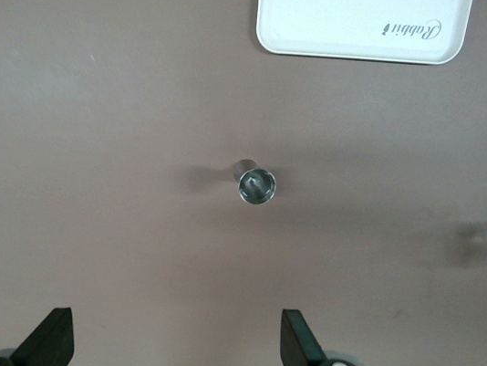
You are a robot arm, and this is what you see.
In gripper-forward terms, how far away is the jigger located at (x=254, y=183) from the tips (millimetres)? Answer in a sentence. Measured along the approach axis, the fingertips are short of the jigger located at (x=254, y=183) by 297 millimetres.
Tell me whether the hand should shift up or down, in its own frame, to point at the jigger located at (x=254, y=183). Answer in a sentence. For pointing at the jigger located at (x=254, y=183), the required vertical shift in the end effector's frame is up.
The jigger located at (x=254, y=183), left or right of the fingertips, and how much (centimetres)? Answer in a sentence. The side offset from the fingertips to the jigger located at (x=254, y=183) works out to 8.2 centimetres right.
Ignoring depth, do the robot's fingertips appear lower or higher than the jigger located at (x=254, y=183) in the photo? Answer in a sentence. The robot's fingertips are lower in the photo.
